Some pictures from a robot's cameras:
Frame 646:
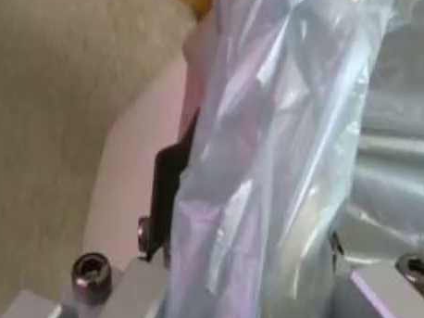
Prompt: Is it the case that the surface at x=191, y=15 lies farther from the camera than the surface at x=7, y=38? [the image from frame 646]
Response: yes

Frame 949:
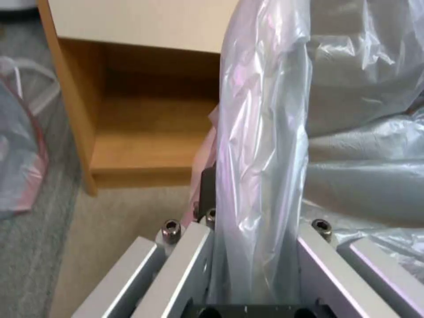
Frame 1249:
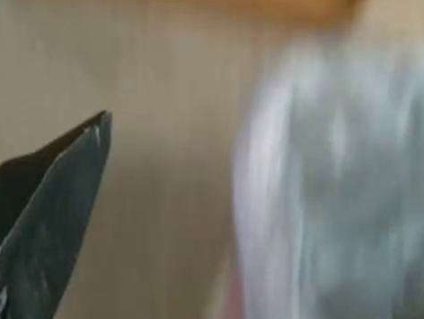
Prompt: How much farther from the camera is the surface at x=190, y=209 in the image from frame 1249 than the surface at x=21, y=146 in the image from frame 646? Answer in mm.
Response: 77 mm

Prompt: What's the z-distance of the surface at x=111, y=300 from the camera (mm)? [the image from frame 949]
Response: roughly 66 mm

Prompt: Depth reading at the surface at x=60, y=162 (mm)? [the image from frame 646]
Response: roughly 408 mm

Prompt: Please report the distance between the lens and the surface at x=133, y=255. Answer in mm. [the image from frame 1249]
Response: roughly 441 mm

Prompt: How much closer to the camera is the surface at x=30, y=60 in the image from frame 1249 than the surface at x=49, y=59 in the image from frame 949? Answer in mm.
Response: 233 mm

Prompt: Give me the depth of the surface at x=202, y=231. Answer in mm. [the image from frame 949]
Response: roughly 93 mm

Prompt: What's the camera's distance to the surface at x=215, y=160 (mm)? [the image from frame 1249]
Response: roughly 492 mm

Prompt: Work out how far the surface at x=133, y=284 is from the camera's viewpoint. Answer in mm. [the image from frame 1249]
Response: roughly 432 mm

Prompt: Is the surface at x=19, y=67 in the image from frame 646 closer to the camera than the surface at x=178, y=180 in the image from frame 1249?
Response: yes

